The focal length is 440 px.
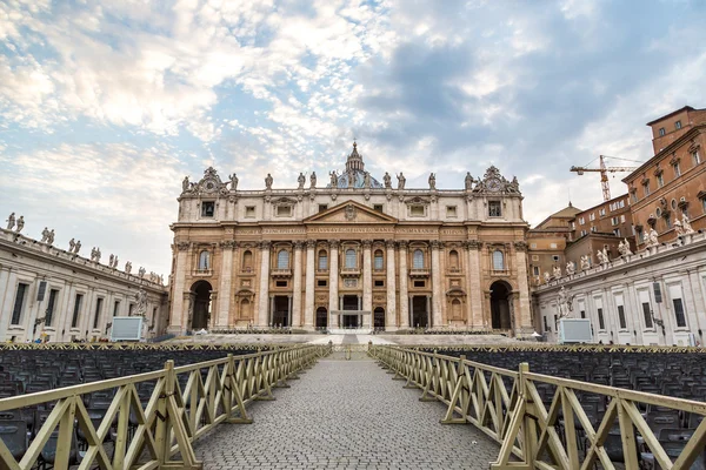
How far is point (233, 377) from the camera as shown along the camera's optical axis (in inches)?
363

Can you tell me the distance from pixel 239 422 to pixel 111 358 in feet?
26.9

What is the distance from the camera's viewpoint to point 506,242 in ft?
207

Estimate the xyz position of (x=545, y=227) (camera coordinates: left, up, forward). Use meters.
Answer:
(-33.62, 1.34, 76.12)

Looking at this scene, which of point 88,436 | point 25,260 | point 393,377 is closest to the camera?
point 88,436

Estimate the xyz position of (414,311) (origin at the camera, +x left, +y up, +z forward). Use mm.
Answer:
(-9085, -11335, 64062)

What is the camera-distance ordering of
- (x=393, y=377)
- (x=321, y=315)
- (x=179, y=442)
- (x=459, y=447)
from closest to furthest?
(x=179, y=442) → (x=459, y=447) → (x=393, y=377) → (x=321, y=315)

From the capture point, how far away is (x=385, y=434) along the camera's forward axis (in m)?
8.11

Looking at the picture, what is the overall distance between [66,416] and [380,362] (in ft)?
69.7

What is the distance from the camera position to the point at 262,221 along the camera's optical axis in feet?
205

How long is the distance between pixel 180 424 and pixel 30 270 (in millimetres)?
37950

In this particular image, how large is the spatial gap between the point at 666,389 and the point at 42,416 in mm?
9695

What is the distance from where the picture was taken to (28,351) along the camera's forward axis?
18.0m

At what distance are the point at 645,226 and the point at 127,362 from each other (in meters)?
54.2

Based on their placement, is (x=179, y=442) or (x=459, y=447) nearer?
(x=179, y=442)

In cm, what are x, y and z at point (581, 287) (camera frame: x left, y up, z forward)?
(-2586, -592, 4922)

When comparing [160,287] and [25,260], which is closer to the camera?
[25,260]

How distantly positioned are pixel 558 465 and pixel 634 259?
133ft

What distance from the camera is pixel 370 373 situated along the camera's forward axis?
18.7 m

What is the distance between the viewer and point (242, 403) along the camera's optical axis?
9289 millimetres

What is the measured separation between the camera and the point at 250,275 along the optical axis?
6153 cm

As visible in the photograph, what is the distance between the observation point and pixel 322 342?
4022 centimetres

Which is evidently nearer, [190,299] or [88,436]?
[88,436]
